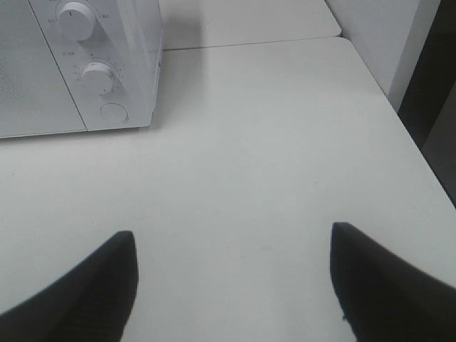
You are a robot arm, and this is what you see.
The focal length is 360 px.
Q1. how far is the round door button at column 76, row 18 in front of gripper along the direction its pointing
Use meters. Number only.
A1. 0.308

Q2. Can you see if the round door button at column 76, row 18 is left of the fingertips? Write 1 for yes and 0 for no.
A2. 1

